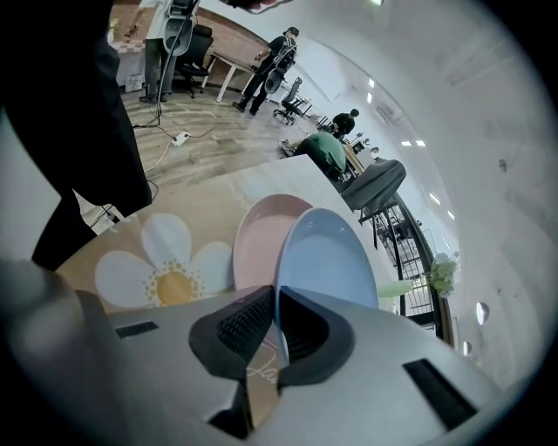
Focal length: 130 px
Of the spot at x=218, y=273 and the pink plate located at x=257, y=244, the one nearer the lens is the spot at x=218, y=273.
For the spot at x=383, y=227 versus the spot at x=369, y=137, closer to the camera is the spot at x=383, y=227.
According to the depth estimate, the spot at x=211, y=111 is 1.5 m from the camera.
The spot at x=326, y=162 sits 1.3 m from the camera.
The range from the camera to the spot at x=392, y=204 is 1.3 m.
